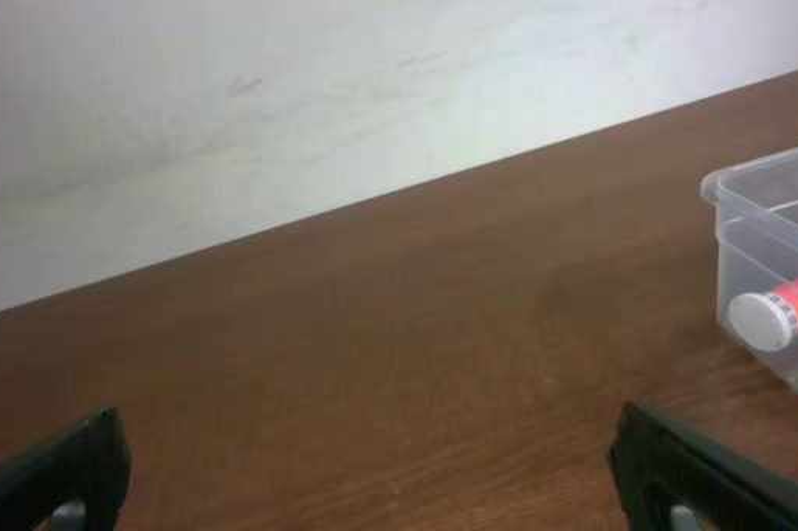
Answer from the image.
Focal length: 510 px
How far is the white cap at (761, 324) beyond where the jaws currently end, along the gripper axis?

approximately 15.9 cm

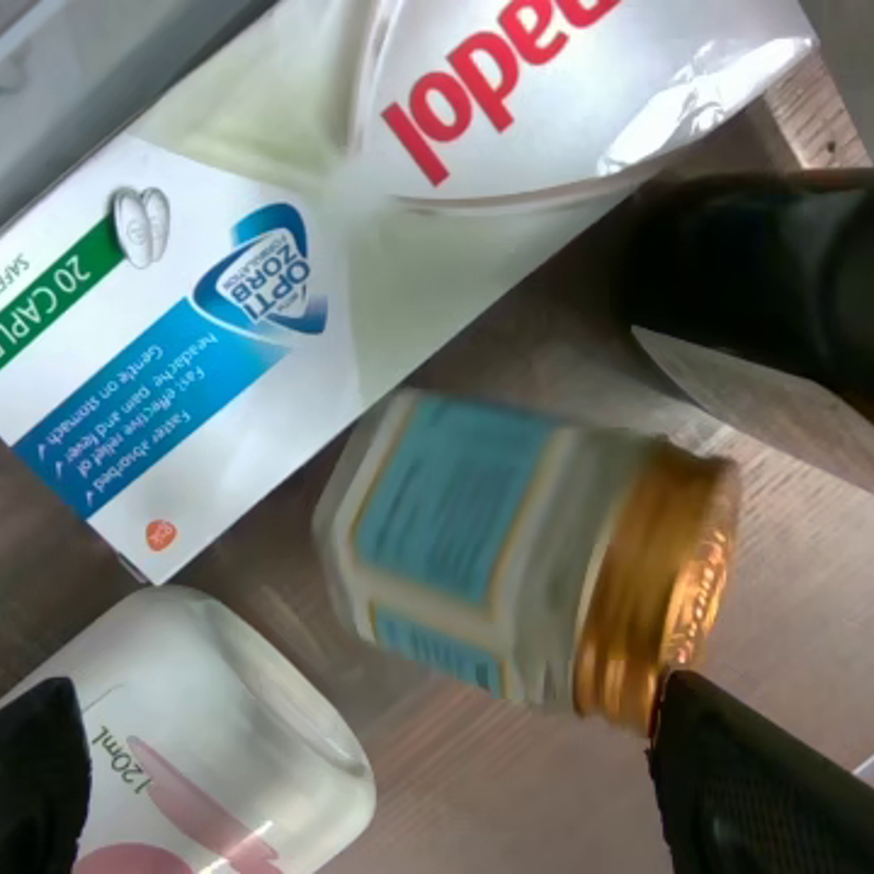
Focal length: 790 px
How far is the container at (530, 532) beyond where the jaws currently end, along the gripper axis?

approximately 1.5 cm

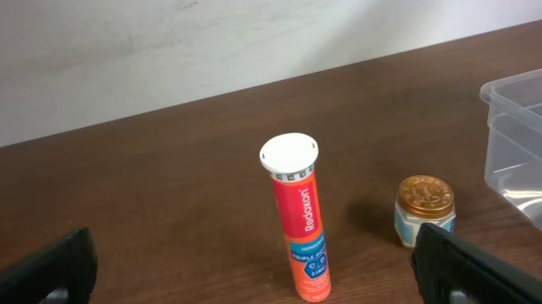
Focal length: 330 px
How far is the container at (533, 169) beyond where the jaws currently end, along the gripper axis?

approximately 14.3 cm

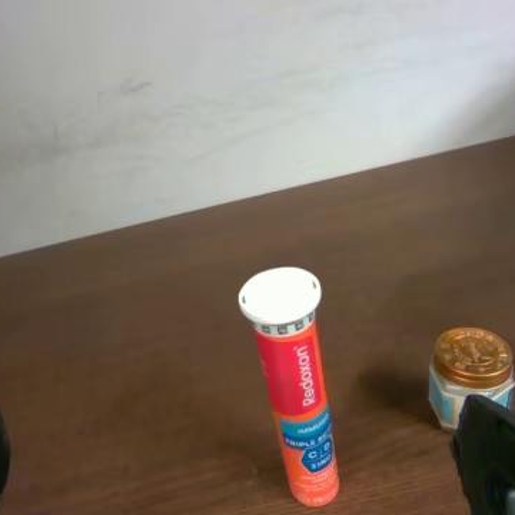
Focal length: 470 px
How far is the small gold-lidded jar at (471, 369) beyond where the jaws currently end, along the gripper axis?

approximately 11.9 cm

